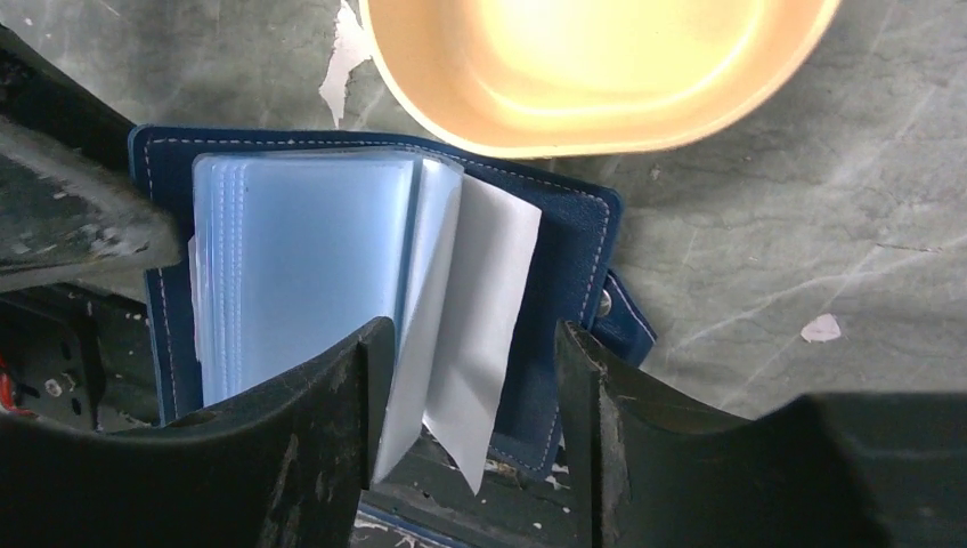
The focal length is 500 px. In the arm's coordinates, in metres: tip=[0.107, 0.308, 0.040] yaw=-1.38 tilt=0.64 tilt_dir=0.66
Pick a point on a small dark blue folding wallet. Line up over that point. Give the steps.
Small dark blue folding wallet: pixel (573, 280)
Where the gripper would land: (482, 323)
Error right in the picture: about 0.025 m
Error up in the picture: about 0.012 m
Picture right, in the arm's axes = (cos(yaw), sin(yaw)) = (cos(-1.38), sin(-1.38)) = (0.190, -0.982)
Picture up, in the arm's axes = (-sin(yaw), cos(yaw)) = (0.982, 0.190)
Move = error right * picture right + error up * picture up = 0.025 * (0.190, -0.982) + 0.012 * (0.982, 0.190) = (0.017, -0.022) m
Goal = tip + move = (0.107, 0.308) + (0.017, -0.022) = (0.124, 0.286) m
Distance to move = sqrt(0.017^2 + (-0.022)^2) = 0.028 m
Lined up already (within 0.02 m)? 0.028 >= 0.02, so no
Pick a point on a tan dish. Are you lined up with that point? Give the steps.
Tan dish: pixel (531, 79)
Where the gripper would land: (482, 323)
Error right in the picture: about 0.008 m
Error up in the picture: about 0.073 m
Picture right, in the arm's axes = (cos(yaw), sin(yaw)) = (cos(-1.38), sin(-1.38)) = (0.190, -0.982)
Picture up, in the arm's axes = (-sin(yaw), cos(yaw)) = (0.982, 0.190)
Move = error right * picture right + error up * picture up = 0.008 * (0.190, -0.982) + 0.073 * (0.982, 0.190) = (0.073, 0.006) m
Goal = tip + move = (0.107, 0.308) + (0.073, 0.006) = (0.180, 0.314) m
Distance to move = sqrt(0.073^2 + 0.006^2) = 0.073 m
Lined up (within 0.02 m)? 0.073 >= 0.02, so no
